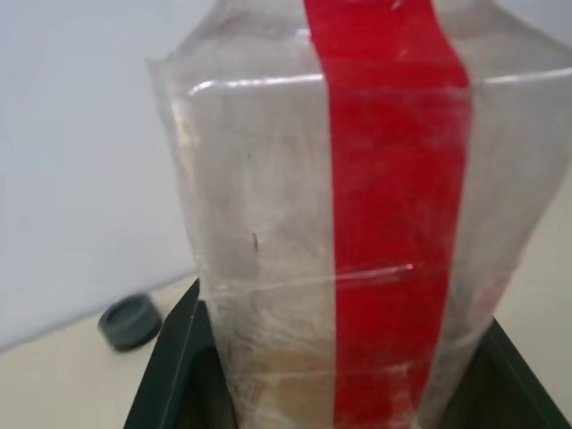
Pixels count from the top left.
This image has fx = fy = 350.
i need the depth for pixel (266, 407)
I need it in cm. Roughly is fine.
Answer:
Approx. 7cm
For this image, determine the depth of pixel (226, 356). I need it in cm. Roughly is fine.
Answer:
Approx. 7cm
Distance from pixel (266, 407) to pixel (198, 325), in cm? Roughly is fine.
Answer:
Approx. 2cm
Estimate how far from the lens pixel (296, 403) is. I need it in cm. Roughly is fine.
Answer:
Approx. 6cm
Can you measure pixel (504, 336) to pixel (132, 415), in cm? Roughly is fine.
Answer:
Approx. 7cm
what is distance between pixel (519, 383) and pixel (226, 356)
I need it in cm. Roughly is fine.
Answer:
Approx. 5cm
Is pixel (519, 383) nearer than 10cm to the camera or not? Write 1 for yes and 0 for no.
Answer:
1
